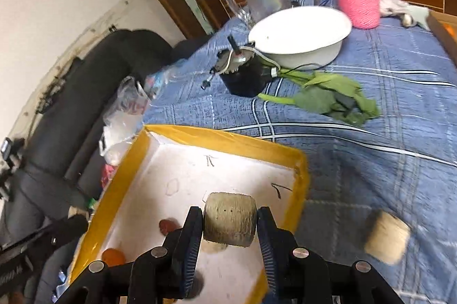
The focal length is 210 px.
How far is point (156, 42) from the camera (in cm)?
98.5
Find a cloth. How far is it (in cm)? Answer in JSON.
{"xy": [401, 121], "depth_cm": 16.4}
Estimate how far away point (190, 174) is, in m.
0.255
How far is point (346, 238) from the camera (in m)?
0.149
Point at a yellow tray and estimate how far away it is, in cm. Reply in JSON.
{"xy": [225, 137], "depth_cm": 21.3}
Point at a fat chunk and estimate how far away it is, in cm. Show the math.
Position in the image: (230, 218)
Edges: (227, 245), (232, 193)
Size in pixels = √((232 - 227)² + (245 - 193)²) = 52 px
Actual size ≈ 3.1 cm
Depth = focal length · actual size / size in pixels = 210 · 3.1 / 52 = 12.5 cm
